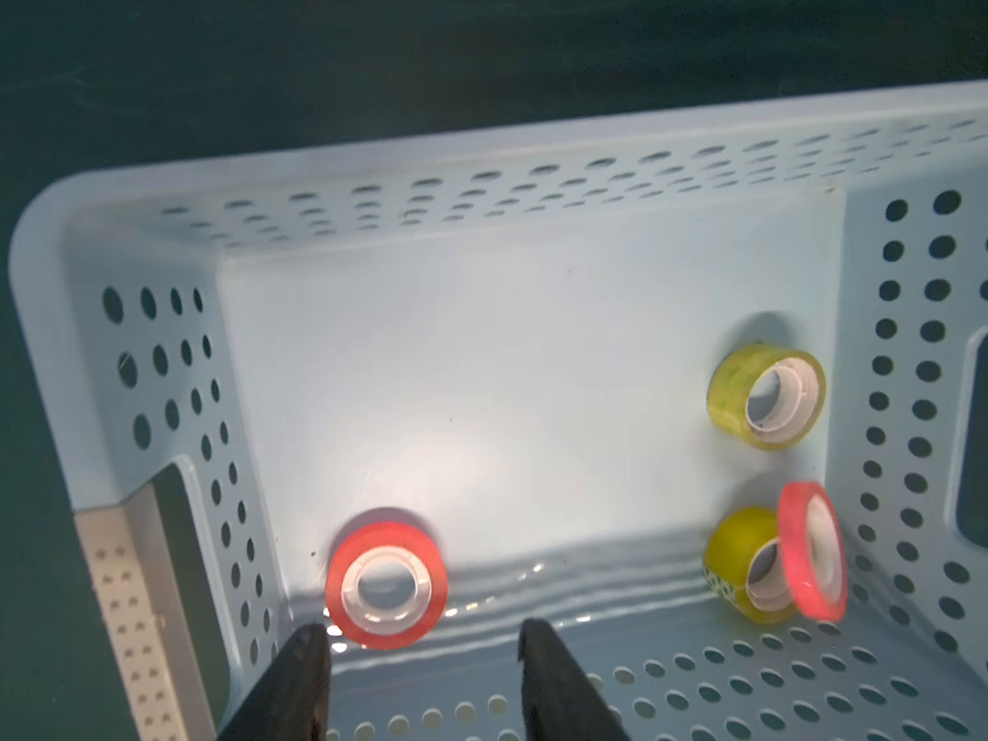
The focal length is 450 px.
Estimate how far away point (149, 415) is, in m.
0.12
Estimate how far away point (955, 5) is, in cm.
18.3
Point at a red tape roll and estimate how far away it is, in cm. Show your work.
Pixel: (393, 543)
Opposite edges: (386, 522), (386, 649)
Apparent span = 649 - 522 = 127 px
Physical span ~ 5.7 cm
Distance = focal length * physical span / apparent span = 450 * 5.7 / 127 = 20.2 cm
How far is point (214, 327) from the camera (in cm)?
16.4
